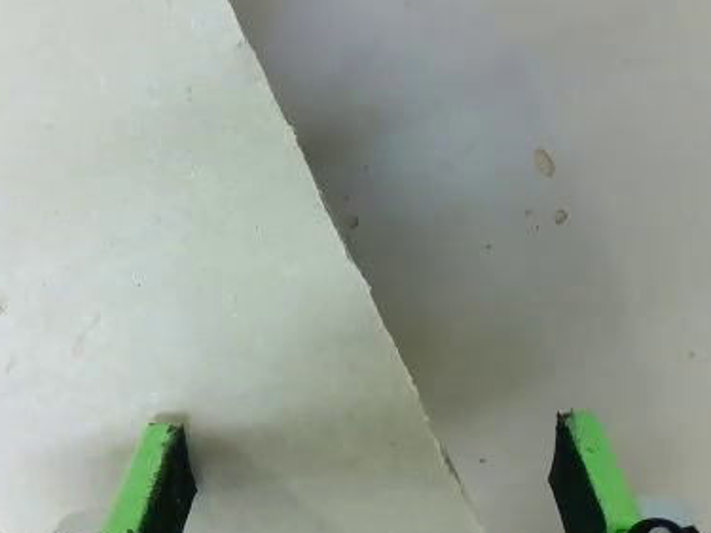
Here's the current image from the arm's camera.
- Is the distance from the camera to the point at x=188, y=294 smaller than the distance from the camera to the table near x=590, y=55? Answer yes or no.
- yes
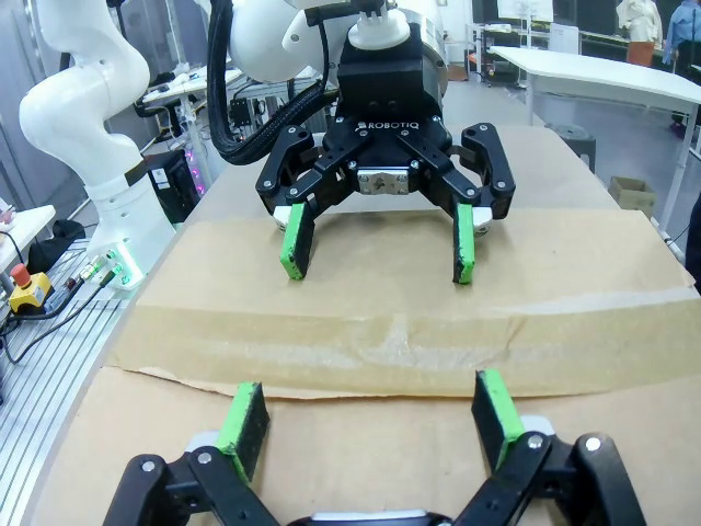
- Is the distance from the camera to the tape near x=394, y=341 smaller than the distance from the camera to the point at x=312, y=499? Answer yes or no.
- no
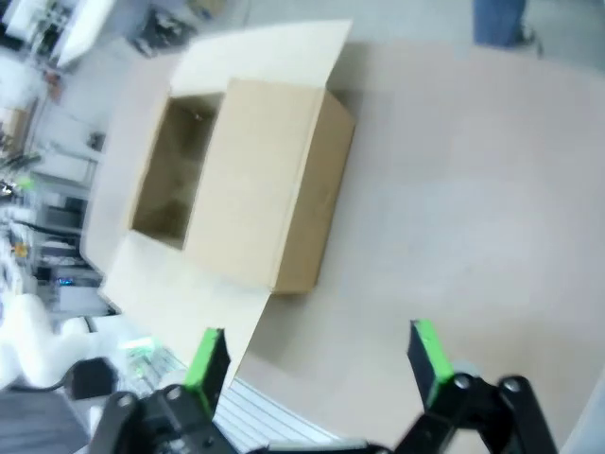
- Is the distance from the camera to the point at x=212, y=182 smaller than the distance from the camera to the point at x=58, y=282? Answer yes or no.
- yes
